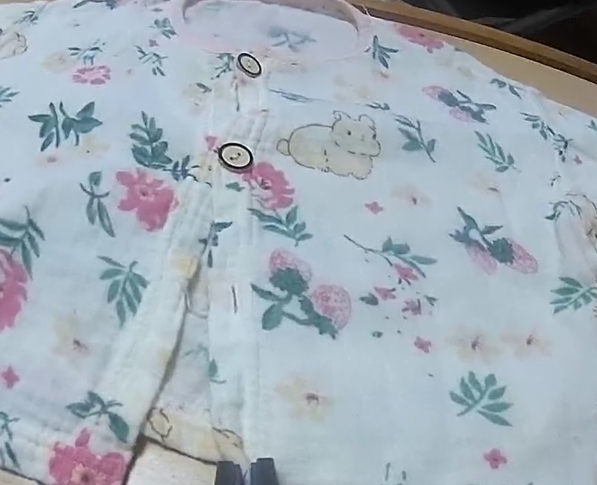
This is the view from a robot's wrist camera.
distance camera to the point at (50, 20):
32.0cm
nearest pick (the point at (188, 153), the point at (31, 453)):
the point at (31, 453)
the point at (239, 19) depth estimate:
33.0cm
